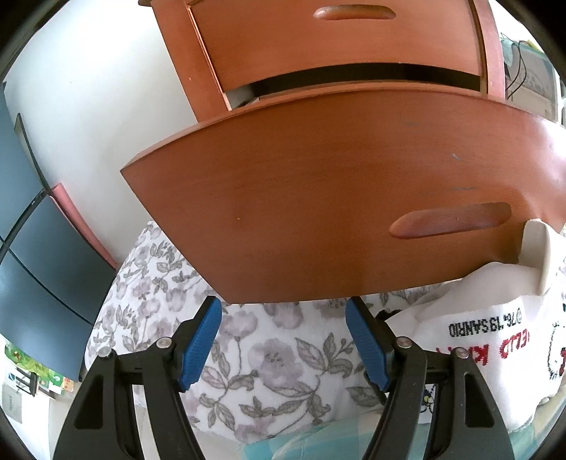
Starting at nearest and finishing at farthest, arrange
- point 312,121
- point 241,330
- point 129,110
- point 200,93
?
point 312,121 < point 200,93 < point 241,330 < point 129,110

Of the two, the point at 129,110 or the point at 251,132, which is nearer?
the point at 251,132

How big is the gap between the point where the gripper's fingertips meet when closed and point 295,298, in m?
0.029

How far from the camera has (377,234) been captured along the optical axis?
0.103 meters

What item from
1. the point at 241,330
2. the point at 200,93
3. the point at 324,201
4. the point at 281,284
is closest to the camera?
the point at 324,201

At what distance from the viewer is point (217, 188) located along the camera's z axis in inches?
3.58

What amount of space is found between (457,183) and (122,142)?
99.6cm

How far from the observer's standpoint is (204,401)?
22.9cm

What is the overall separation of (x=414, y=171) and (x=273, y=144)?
0.059 m

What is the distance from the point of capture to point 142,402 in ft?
0.777

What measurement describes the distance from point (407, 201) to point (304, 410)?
0.247 meters

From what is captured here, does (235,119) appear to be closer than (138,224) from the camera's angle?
Yes

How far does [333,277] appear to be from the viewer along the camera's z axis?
134 millimetres

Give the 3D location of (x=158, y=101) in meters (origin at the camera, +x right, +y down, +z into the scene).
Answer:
(-0.419, -0.478, 0.526)

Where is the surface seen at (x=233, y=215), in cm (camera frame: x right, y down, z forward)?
(-2.4, -1.3, 10.2)

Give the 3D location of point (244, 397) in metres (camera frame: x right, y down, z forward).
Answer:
(-0.048, 0.199, 0.226)

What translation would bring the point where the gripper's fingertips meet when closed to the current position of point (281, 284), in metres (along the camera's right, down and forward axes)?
(-0.001, -0.007, 0.013)

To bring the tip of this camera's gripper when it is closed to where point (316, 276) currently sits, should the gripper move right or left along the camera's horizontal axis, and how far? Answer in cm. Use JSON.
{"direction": "right", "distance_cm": 2.2}

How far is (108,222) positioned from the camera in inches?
39.19

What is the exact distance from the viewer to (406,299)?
10.07 inches

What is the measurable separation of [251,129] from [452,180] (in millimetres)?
89

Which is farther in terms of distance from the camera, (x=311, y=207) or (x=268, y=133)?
(x=311, y=207)

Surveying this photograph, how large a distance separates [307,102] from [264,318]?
0.288 metres

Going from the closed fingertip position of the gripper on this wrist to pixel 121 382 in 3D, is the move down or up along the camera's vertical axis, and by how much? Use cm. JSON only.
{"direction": "down", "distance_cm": 2.0}

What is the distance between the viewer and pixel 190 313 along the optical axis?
338 millimetres

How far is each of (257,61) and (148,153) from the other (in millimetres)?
207

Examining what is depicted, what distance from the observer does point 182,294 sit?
368 millimetres
